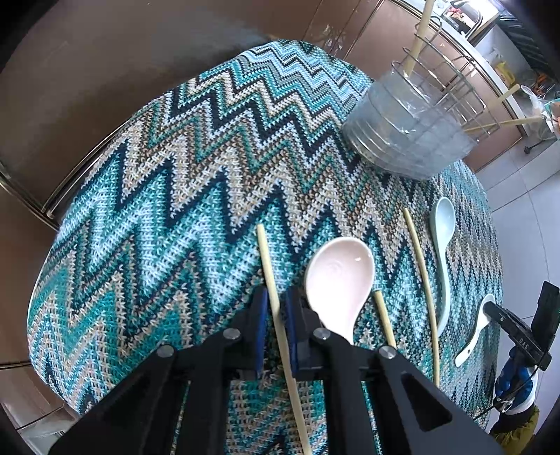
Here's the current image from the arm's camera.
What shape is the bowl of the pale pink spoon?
Rounded oval
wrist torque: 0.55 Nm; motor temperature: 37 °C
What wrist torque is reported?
The wrist torque is 0.55 Nm.
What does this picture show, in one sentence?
A robot's gripper reaches over a patterned mat with spoons, thin sticks and a container on it, while another gripper is at the right edge.
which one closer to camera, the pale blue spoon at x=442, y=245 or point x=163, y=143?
point x=163, y=143
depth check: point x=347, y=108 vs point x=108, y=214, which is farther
point x=347, y=108
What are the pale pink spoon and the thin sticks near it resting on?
They are resting on the patterned mat.
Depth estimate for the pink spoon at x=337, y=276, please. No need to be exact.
roughly 12 cm
